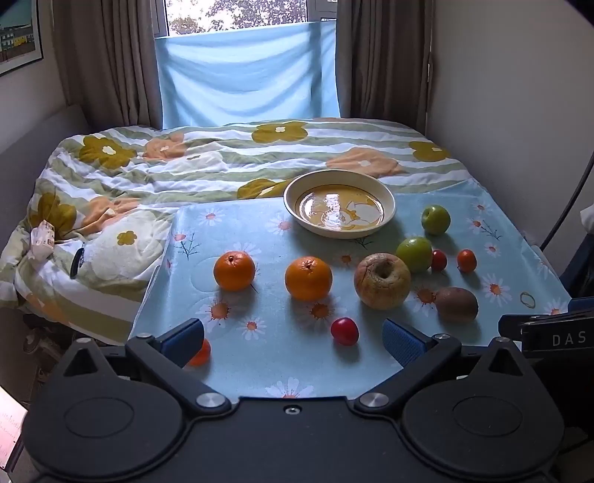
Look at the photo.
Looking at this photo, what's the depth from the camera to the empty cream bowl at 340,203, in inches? 19.8 in.
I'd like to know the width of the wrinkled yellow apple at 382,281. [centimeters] 7.1 cm.
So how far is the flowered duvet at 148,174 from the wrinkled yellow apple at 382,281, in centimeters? 108.8 cm.
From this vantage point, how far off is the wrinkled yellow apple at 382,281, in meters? 0.311 m.
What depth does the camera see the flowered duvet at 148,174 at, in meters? 1.031 m.
